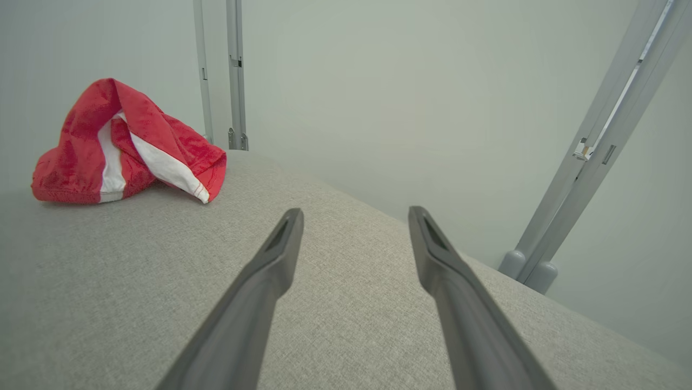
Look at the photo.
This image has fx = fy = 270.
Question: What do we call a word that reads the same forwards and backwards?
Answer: A word that reads the same in both directions is called a palindrome.

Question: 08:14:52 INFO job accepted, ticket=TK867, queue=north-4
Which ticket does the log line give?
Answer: Ticket TK867

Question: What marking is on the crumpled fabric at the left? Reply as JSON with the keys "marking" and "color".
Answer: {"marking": "stripes", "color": "white"}

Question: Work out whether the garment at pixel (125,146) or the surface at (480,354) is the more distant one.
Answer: the garment at pixel (125,146)

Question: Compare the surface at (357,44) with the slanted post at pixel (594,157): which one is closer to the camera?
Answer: the slanted post at pixel (594,157)

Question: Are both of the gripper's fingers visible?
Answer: Yes, both fingers can be seen.

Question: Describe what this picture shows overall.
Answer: A crumpled piece of red and white fabric rests on a grey surface, towards the left. Two grey gripper fingers reach in from the bottom edge. Behind the surface are pale panels with grey metal posts between them.

